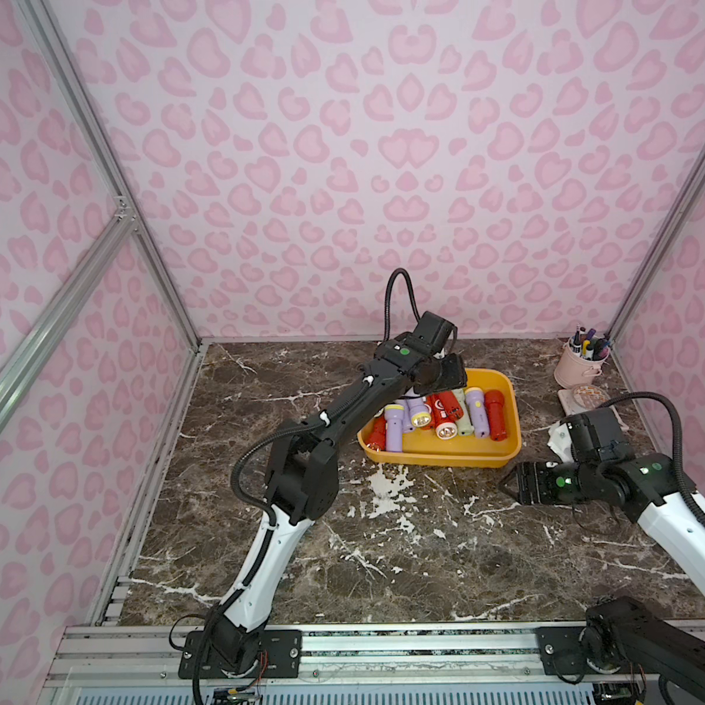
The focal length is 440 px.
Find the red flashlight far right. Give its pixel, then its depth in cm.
(495, 400), 104.7 cm
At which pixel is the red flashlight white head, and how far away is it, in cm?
(447, 428), 100.4 cm
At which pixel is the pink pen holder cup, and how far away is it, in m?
(573, 371), 1.054 m
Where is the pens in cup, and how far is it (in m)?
(586, 343), 1.023 m
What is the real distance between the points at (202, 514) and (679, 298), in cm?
116.1
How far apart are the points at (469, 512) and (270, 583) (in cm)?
43.6
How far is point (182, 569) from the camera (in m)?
0.848
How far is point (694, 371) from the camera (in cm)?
96.1
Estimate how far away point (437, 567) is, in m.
0.843
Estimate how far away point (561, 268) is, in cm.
110.4
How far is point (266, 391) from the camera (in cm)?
112.5
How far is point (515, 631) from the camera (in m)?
0.780
